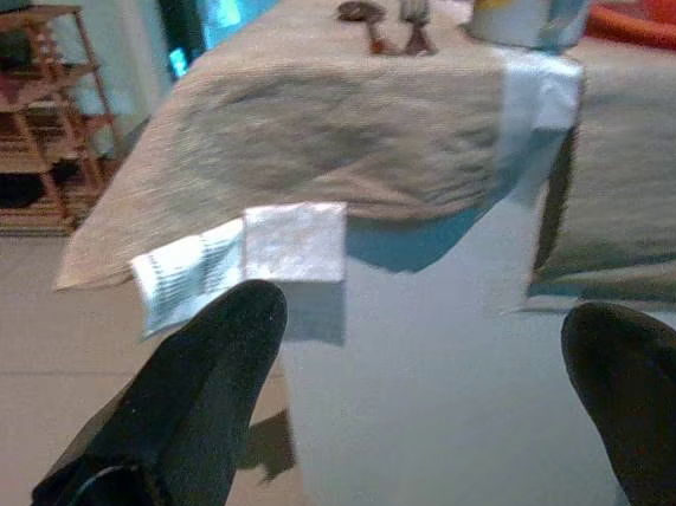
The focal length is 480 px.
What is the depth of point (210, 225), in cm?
30.9
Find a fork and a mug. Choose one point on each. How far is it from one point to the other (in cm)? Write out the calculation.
Fork: pixel (419, 47), depth ≈ 30.3 cm
Mug: pixel (538, 24), depth ≈ 30.6 cm
Gap across the image ≈ 7.8 cm
Depth gap = 30.6 - 30.3 = 0.3 cm
Straight-line distance = √(gap across the image² + depth gap²) = √(7.8² + 0.3²) = 7.8 cm
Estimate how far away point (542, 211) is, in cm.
34.9
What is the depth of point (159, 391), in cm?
6.5
